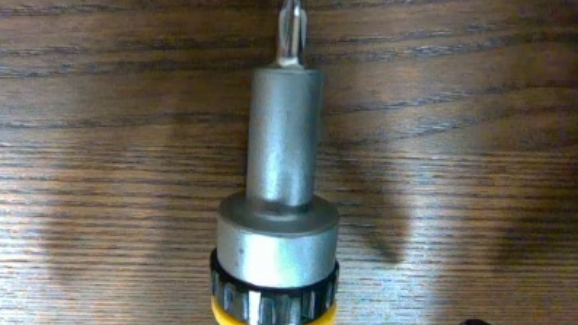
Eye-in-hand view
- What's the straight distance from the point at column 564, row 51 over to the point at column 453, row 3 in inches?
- 0.9 inches
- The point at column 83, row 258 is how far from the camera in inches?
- 3.9 inches
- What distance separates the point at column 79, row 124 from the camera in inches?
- 3.4 inches
